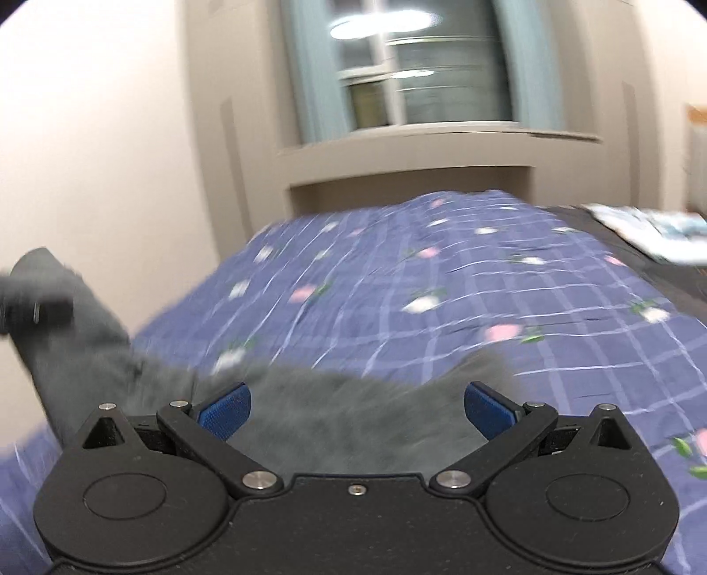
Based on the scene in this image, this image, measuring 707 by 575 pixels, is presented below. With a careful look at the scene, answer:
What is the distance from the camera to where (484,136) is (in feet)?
4.740

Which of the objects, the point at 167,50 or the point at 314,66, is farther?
the point at 314,66

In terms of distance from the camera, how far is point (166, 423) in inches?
2.83

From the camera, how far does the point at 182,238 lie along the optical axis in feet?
5.291

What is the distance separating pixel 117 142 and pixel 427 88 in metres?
2.017

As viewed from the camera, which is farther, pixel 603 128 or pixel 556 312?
pixel 603 128

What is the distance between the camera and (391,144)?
154.3 cm

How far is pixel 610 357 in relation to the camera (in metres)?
0.282

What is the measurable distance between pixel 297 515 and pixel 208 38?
2221 mm

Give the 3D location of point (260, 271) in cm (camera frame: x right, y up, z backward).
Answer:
(-22.8, 7.8, -75.3)

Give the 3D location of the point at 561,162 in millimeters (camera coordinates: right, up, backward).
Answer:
(1102, 765, -1418)

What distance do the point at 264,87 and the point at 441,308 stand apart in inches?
65.60

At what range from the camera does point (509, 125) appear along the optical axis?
1.843 metres

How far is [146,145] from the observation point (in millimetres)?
1276

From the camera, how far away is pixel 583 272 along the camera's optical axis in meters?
0.473

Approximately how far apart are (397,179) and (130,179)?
140.0 centimetres

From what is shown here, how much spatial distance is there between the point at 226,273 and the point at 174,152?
1247 mm

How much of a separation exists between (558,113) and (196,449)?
2454 millimetres

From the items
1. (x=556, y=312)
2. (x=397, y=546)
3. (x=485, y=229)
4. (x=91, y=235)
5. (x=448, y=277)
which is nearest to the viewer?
(x=397, y=546)

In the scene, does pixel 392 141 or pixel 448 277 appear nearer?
pixel 448 277

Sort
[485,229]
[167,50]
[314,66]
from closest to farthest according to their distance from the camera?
[485,229] < [167,50] < [314,66]

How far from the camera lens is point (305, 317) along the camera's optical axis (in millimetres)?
502

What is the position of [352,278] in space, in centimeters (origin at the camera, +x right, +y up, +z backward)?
(-0.9, 5.0, -62.3)
